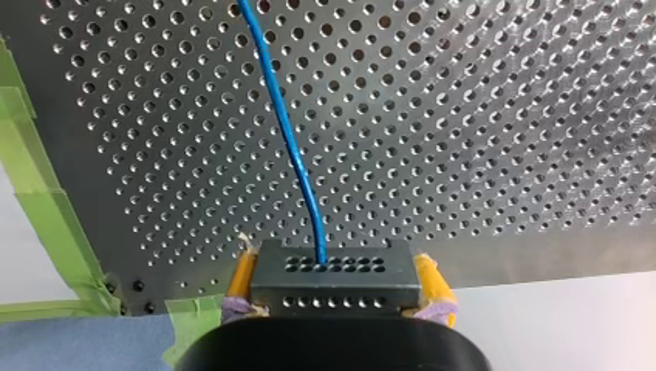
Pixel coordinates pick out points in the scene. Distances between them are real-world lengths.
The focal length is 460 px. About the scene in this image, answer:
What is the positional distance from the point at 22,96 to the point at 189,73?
12.9 cm

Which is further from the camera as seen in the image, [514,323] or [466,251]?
[514,323]

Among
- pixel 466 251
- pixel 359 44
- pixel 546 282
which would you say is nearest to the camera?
pixel 359 44

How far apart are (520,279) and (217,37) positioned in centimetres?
34.6

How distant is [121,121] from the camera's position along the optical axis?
361mm

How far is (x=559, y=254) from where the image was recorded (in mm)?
434

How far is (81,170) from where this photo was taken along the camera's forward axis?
1.265 feet

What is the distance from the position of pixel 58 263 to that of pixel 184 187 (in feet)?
0.518

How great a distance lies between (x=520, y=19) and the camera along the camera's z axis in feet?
1.052

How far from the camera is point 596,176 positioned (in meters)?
0.388

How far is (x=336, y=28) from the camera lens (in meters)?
0.324

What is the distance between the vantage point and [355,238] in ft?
1.392

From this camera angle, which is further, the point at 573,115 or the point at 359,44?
the point at 573,115

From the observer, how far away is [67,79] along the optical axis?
0.344 meters

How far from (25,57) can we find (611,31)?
0.415 meters

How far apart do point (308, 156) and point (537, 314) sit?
0.296 m

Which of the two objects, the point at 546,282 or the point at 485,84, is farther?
the point at 546,282

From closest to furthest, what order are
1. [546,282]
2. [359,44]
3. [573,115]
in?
1. [359,44]
2. [573,115]
3. [546,282]

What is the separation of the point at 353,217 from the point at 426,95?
0.406 ft

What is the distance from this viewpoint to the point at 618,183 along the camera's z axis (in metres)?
0.392

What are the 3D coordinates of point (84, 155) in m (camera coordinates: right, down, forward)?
(-0.198, -0.035, 0.378)

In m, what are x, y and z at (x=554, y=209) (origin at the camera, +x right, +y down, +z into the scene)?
(0.195, 0.009, 0.406)

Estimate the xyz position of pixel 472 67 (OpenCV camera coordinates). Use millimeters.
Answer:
(105, -96, 342)
